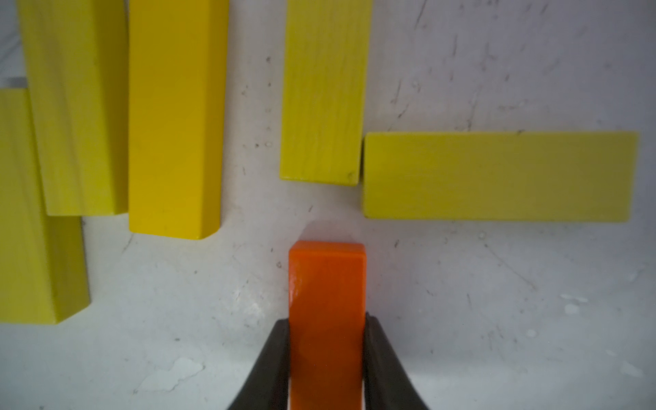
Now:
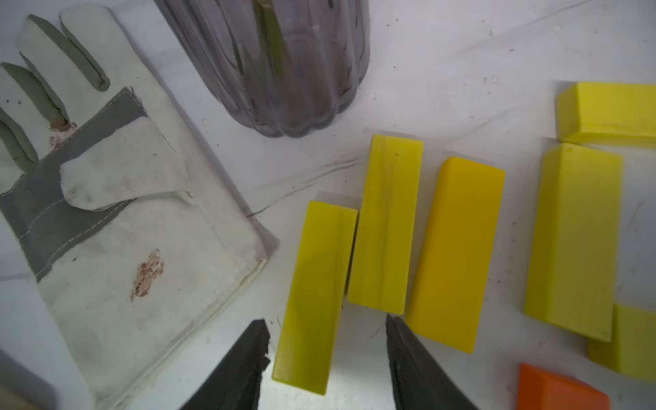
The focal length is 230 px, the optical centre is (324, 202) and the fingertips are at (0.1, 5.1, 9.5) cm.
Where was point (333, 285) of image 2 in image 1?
[24, 195]
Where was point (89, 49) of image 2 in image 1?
out of view
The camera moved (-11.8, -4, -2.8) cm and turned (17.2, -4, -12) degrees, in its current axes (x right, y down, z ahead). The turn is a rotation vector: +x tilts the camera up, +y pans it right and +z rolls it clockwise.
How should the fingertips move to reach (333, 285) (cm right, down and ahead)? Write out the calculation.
Same point in image 1: (24, 195)
Lens distortion: small
With the camera's turn undone = (24, 195) rotated by (-17.2, 4, 12) degrees = (65, 206)
Parallax in x = 65 − 333 = -268 px
Pixels from centre = 65 − 324 = -259 px
Depth = (focal length × move right − pixels from centre × move ahead) / parallax = (230 × (-11.8) − (-259) × (-2.8)) / (-268) = (-2714 − 725.2) / (-268) = -3439.2 / (-268) = 12.8 cm
Right of the camera ≈ 0.5 cm
Down from the camera ≈ 4.3 cm
Offset = (right, down, depth) − fingertips = (0.5, 4.3, 12.8) − (0.1, 5.1, 9.5) = (0.4, -0.8, 3.3) cm
Is that point where the fingertips would close? no
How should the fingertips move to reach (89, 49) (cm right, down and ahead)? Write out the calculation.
Same point in image 1: out of view, so can't triangulate
Depth by eye ≈ 18.3 cm
Right of the camera ≈ -18.8 cm
Down from the camera ≈ -11.4 cm
Offset = (right, down, depth) − fingertips = (-18.8, -11.4, 18.3) − (0.1, 5.1, 9.5) = (-18.9, -16.5, 8.8) cm
Is that point where the fingertips would close? no
